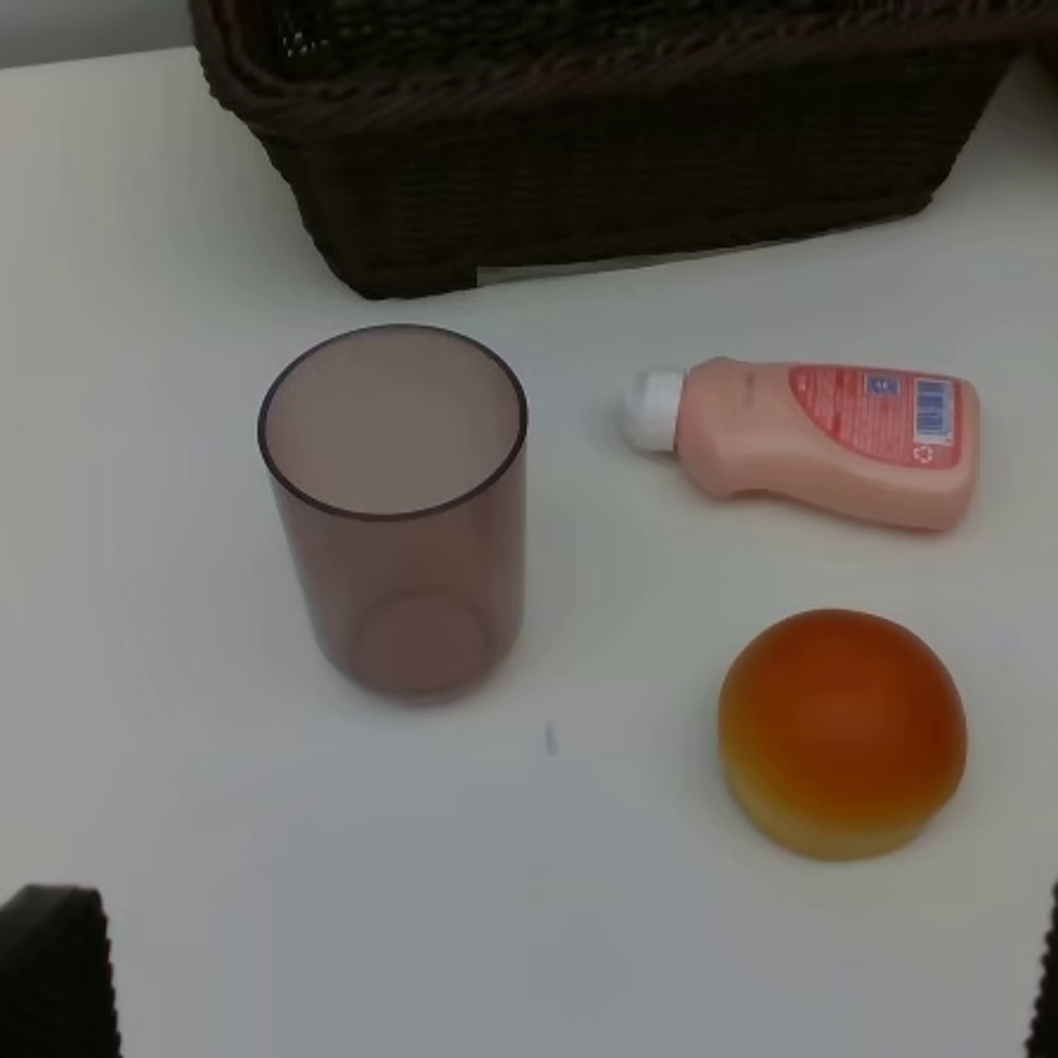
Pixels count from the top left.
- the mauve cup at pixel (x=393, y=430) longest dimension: 107 millimeters
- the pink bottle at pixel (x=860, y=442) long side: 112 millimeters
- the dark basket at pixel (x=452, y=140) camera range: 464 millimeters
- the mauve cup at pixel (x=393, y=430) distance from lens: 391 millimeters
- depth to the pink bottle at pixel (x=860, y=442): 449 millimeters
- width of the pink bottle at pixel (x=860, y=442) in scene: 42 millimeters
